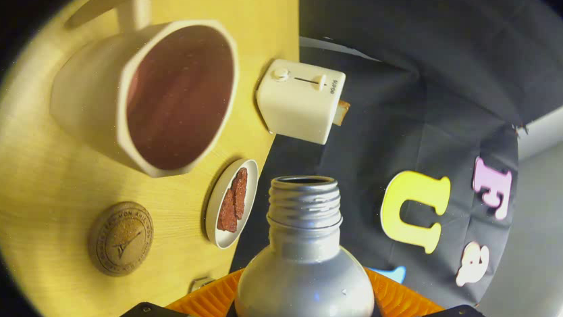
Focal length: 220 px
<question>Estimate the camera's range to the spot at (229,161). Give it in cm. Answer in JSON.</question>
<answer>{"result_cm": 40.8}</answer>
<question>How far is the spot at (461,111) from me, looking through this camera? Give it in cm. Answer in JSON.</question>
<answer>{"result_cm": 78.4}</answer>
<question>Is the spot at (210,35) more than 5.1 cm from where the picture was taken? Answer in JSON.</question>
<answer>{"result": true}</answer>
